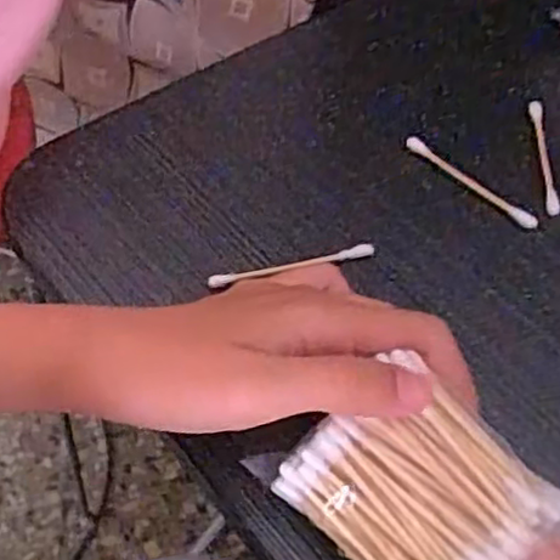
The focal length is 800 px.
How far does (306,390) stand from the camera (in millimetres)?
247

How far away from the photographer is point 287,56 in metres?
0.442

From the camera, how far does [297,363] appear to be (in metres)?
0.249

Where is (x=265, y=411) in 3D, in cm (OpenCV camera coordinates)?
(-0.5, 4.1, 24.7)

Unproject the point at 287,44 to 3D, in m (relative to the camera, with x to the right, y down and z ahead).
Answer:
(0.000, -0.117, 0.446)

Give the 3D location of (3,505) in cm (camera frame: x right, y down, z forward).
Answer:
(-27.8, 22.6, 75.0)

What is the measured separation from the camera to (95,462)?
31.88 inches

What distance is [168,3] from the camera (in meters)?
0.563

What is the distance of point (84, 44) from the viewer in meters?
0.661

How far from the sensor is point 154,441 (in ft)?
2.711

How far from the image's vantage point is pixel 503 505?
246 mm

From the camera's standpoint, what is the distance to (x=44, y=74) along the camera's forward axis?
2.238 ft
